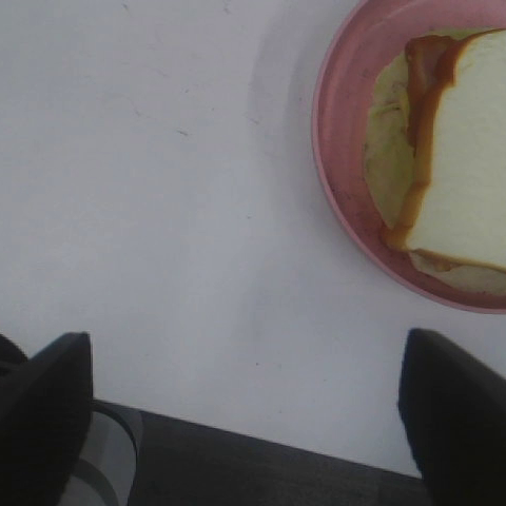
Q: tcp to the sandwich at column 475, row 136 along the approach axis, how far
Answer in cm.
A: 17.9 cm.
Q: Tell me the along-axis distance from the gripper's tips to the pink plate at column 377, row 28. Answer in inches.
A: 9.5 in.
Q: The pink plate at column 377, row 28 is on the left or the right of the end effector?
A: Right.
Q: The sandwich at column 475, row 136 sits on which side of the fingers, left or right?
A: Right.
